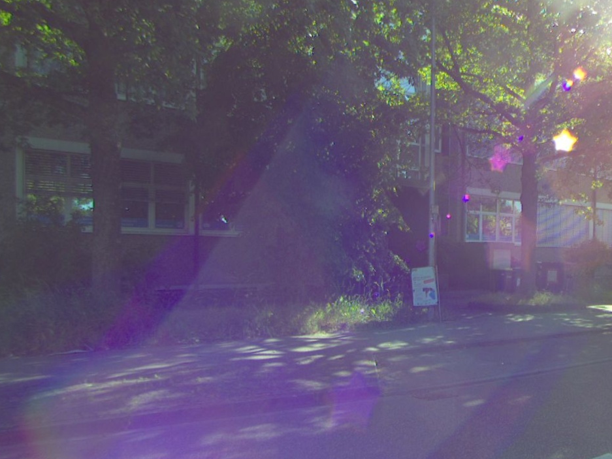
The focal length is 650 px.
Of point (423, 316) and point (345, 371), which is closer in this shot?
point (345, 371)

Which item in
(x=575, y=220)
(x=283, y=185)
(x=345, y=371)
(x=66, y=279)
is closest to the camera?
(x=345, y=371)

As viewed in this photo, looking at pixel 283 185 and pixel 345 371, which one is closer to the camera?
pixel 345 371

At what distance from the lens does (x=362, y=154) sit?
48.6ft

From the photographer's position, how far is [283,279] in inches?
576

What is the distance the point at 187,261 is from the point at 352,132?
8424 millimetres

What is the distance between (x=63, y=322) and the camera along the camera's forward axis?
1034 centimetres

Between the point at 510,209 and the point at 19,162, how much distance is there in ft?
71.8

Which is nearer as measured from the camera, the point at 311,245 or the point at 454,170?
the point at 311,245

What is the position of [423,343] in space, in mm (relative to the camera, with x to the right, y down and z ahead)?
(2016, 1877, 10866)

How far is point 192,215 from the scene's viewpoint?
2110 cm

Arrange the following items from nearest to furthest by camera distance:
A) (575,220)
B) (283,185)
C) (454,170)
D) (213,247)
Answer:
1. (283,185)
2. (213,247)
3. (454,170)
4. (575,220)

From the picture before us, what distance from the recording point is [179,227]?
2095 centimetres

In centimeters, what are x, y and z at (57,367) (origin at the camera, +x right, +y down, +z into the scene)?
(-309, 168, 858)

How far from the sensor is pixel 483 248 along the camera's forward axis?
24086 millimetres

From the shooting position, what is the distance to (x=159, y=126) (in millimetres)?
20464

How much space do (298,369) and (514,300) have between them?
10504 mm

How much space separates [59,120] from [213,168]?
3.99 m

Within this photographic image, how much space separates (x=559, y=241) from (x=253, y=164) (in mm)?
21321

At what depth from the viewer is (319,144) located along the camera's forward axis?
49.1ft

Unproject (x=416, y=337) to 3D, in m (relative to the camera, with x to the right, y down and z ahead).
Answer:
(2.03, 1.89, 11.65)

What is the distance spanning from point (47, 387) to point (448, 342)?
6.50 metres

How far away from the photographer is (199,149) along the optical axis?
1756 centimetres
